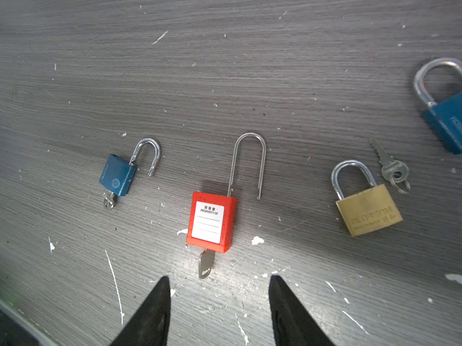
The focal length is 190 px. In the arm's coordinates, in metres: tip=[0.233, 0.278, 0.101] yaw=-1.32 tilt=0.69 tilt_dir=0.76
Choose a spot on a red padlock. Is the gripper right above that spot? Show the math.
Red padlock: pixel (213, 208)
Where the gripper would land: (255, 245)
Offset right in the picture ≈ -0.033 m
Offset up in the picture ≈ 0.032 m
Picture right, in the arm's axes = (cos(yaw), sin(yaw)) = (cos(-1.32), sin(-1.32)) = (0.248, -0.969)
Picture up, in the arm's axes = (-sin(yaw), cos(yaw)) = (0.969, 0.248)
Move = offset right · picture right + offset up · picture up = -0.033 · (0.248, -0.969) + 0.032 · (0.969, 0.248) = (0.023, 0.040) m
New position = tip + move = (0.233, 0.278) + (0.023, 0.040) = (0.256, 0.318) m
Distance to move = √(0.023² + 0.040²) = 0.046 m
Lined up (within 0.02 m)? 0.046 ≥ 0.02, so no
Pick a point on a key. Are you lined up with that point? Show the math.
Key: pixel (394, 171)
Where the gripper would land: (255, 245)
Offset right in the picture ≈ 0.107 m
Offset up in the picture ≈ 0.058 m
Picture right, in the arm's axes = (cos(yaw), sin(yaw)) = (cos(-1.32), sin(-1.32)) = (0.248, -0.969)
Picture up, in the arm's axes = (-sin(yaw), cos(yaw)) = (0.969, 0.248)
Move = offset right · picture right + offset up · picture up = 0.107 · (0.248, -0.969) + 0.058 · (0.969, 0.248) = (0.083, -0.089) m
New position = tip + move = (0.233, 0.278) + (0.083, -0.089) = (0.316, 0.189) m
Distance to move = √(0.083² + (-0.089)²) = 0.122 m
Lined up (within 0.02 m)? 0.122 ≥ 0.02, so no
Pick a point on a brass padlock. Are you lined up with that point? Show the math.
Brass padlock: pixel (369, 212)
Where the gripper would land: (255, 245)
Offset right in the picture ≈ 0.086 m
Offset up in the picture ≈ 0.030 m
Picture right, in the arm's axes = (cos(yaw), sin(yaw)) = (cos(-1.32), sin(-1.32)) = (0.248, -0.969)
Picture up, in the arm's axes = (-sin(yaw), cos(yaw)) = (0.969, 0.248)
Move = offset right · picture right + offset up · picture up = 0.086 · (0.248, -0.969) + 0.030 · (0.969, 0.248) = (0.050, -0.076) m
New position = tip + move = (0.233, 0.278) + (0.050, -0.076) = (0.283, 0.202) m
Distance to move = √(0.050² + (-0.076)²) = 0.091 m
Lined up (within 0.02 m)? 0.091 ≥ 0.02, so no
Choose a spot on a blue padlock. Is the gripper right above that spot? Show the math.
Blue padlock: pixel (119, 172)
Where the gripper would land: (255, 245)
Offset right in the picture ≈ -0.150 m
Offset up in the picture ≈ 0.068 m
Picture right, in the arm's axes = (cos(yaw), sin(yaw)) = (cos(-1.32), sin(-1.32)) = (0.248, -0.969)
Picture up, in the arm's axes = (-sin(yaw), cos(yaw)) = (0.969, 0.248)
Move = offset right · picture right + offset up · picture up = -0.150 · (0.248, -0.969) + 0.068 · (0.969, 0.248) = (0.029, 0.162) m
New position = tip + move = (0.233, 0.278) + (0.029, 0.162) = (0.262, 0.440) m
Distance to move = √(0.029² + 0.162²) = 0.165 m
Lined up (within 0.02 m)? 0.165 ≥ 0.02, so no
